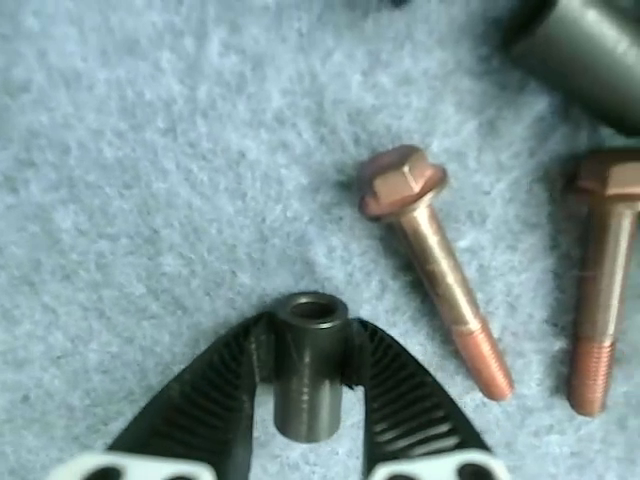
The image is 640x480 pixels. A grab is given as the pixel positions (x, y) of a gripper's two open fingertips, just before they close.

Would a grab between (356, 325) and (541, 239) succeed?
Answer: Yes

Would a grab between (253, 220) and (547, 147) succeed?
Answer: Yes

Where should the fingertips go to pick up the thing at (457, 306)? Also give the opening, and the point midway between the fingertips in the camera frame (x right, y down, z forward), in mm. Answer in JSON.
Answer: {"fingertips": [[366, 313], [519, 228]], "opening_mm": 42, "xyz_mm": [26, 8, 109]}

